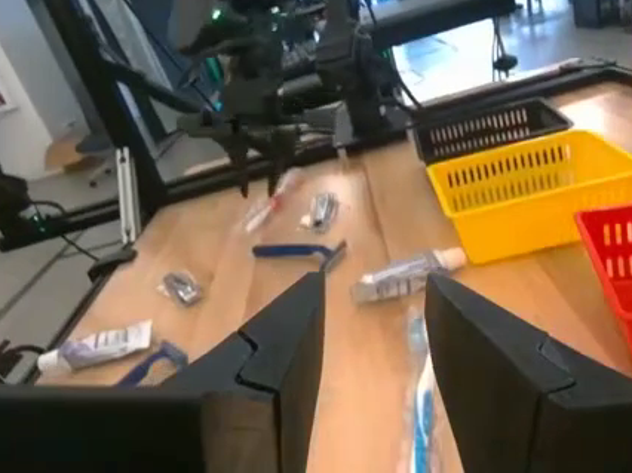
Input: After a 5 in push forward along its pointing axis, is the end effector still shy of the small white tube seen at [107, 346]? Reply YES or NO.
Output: YES
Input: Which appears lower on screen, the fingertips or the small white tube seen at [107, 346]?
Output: In the frame, the small white tube seen at [107, 346] appears lower than the fingertips.
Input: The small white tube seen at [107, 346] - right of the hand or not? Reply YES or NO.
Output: NO
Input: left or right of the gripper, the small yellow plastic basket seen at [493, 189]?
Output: Right for the small yellow plastic basket seen at [493, 189].
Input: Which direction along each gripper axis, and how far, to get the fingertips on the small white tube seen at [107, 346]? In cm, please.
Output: Using the gripper's own axes, the move from the fingertips to the small white tube seen at [107, 346] is 21.6 cm left, 20.3 cm down and 25.5 cm forward.
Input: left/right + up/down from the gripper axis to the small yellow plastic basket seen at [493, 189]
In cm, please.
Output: The in-plane displacement from the gripper axis to the small yellow plastic basket seen at [493, 189] amounts to 13.6 cm right and 8.8 cm down.
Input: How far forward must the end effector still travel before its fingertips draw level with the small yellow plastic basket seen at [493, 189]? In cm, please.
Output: Around 34.9 cm to go.
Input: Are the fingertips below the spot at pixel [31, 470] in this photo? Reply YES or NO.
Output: NO.
